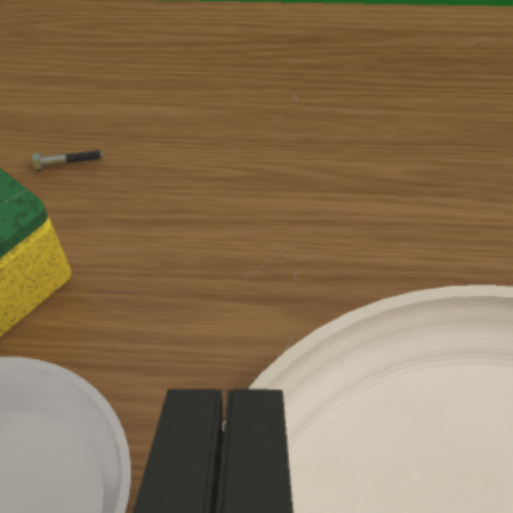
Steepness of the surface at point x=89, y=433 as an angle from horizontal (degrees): 54°
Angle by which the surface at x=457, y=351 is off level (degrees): 32°
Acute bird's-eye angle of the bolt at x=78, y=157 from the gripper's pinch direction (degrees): 8°
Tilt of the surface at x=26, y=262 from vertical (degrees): 0°
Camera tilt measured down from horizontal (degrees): 54°
